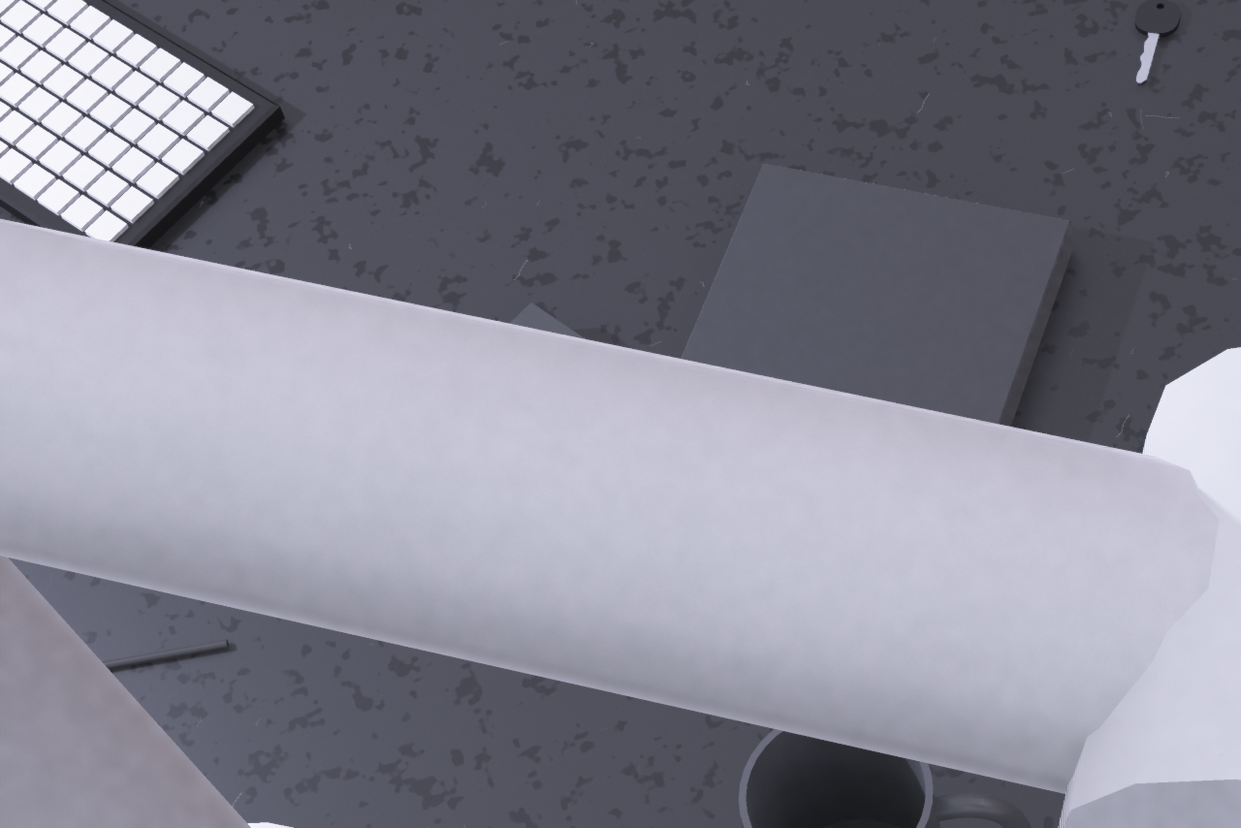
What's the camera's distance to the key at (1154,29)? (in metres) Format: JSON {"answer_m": 1.47}
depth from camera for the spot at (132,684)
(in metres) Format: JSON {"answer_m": 1.35}
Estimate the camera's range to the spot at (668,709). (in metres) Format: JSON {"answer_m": 1.30}
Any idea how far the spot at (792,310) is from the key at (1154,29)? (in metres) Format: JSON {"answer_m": 0.25}
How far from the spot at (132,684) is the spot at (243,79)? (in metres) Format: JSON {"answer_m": 0.37}
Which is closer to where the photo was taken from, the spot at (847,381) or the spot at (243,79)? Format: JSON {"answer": "spot at (847,381)"}
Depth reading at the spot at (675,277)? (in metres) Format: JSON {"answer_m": 1.43}
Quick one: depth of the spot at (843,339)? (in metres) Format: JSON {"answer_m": 1.37}
